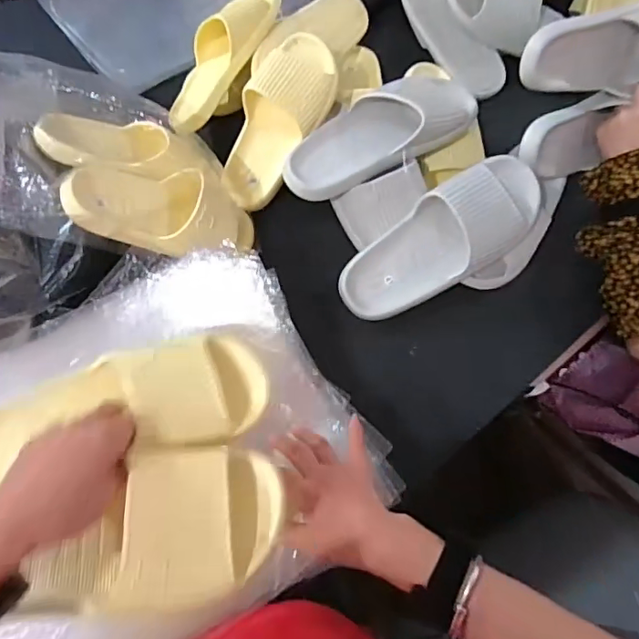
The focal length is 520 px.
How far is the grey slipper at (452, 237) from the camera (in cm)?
64.0
